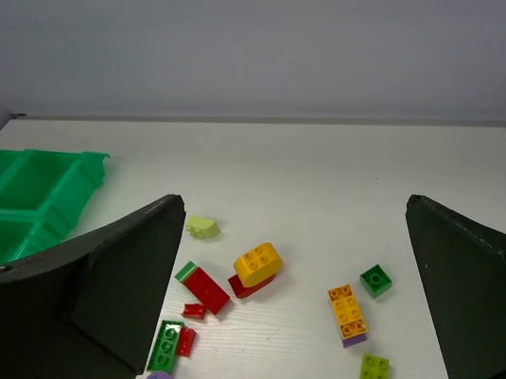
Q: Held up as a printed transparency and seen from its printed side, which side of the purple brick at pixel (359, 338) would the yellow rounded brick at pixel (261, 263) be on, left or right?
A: Left.
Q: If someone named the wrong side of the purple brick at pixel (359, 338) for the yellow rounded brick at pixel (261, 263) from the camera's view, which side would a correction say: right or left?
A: Left.
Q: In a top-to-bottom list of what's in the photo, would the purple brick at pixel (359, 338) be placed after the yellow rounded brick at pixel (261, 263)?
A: Yes.
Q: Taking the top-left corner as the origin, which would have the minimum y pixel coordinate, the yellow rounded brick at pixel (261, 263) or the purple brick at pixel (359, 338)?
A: The yellow rounded brick.
